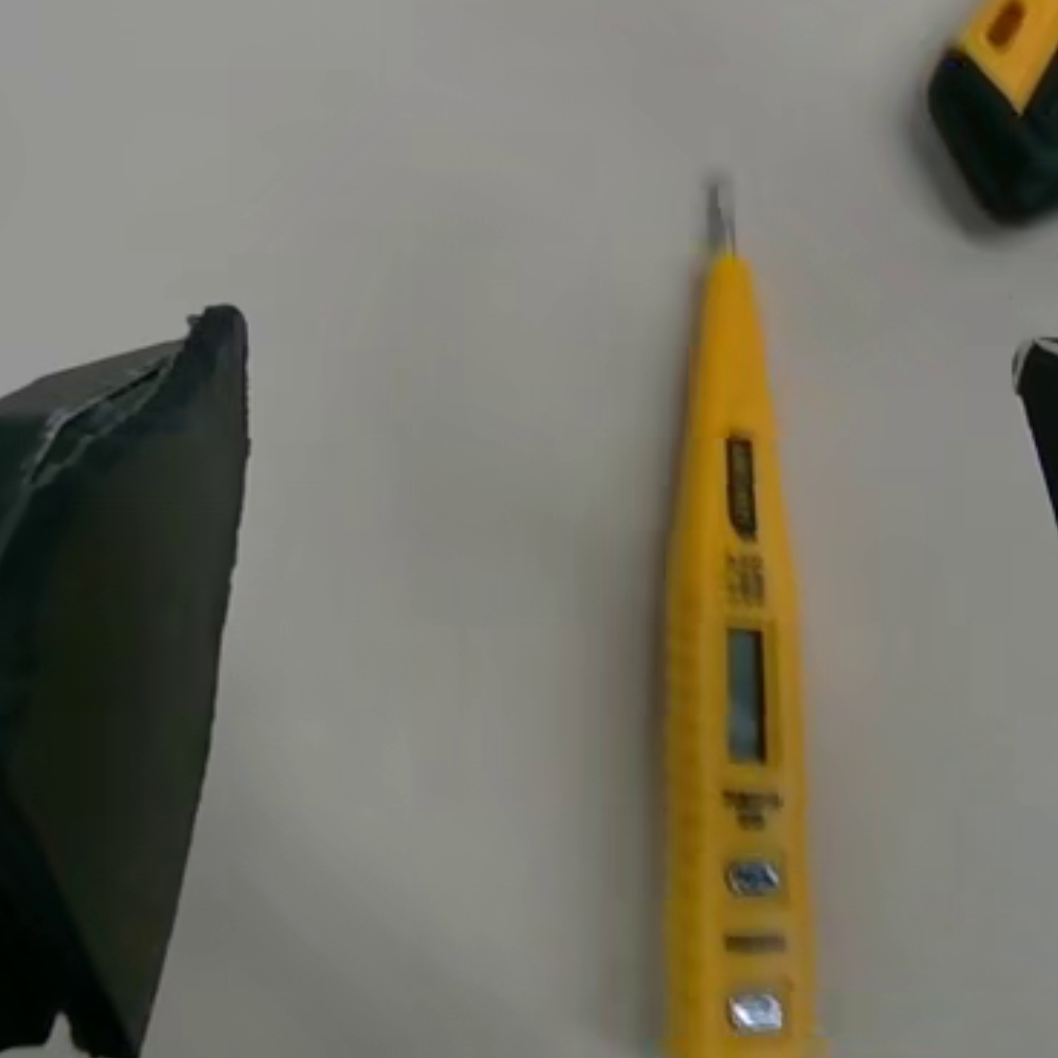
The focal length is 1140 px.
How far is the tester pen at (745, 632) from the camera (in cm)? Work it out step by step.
True span ≈ 1.7 cm
Opposite edges: (666, 634), (796, 632)
Span in the image = √((796 - 666)² + (634 - 632)²) = 130 px
Distance = focal length · true span / span in the image = 1140 · 1.7 / 130 = 14.9 cm
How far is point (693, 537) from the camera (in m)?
0.154
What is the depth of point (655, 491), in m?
0.162
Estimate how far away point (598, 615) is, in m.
0.155
